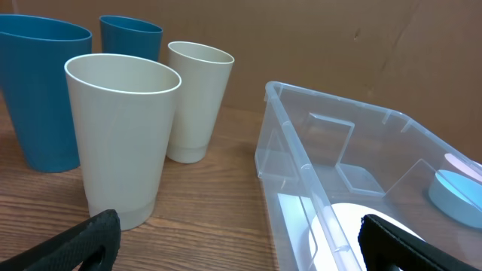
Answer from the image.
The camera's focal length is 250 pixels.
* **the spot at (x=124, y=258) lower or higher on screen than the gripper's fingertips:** lower
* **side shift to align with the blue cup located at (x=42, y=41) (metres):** left by 0.182
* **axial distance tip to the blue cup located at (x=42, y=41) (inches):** 6.5
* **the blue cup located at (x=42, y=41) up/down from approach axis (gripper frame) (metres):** up by 0.053
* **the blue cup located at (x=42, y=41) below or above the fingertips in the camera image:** above
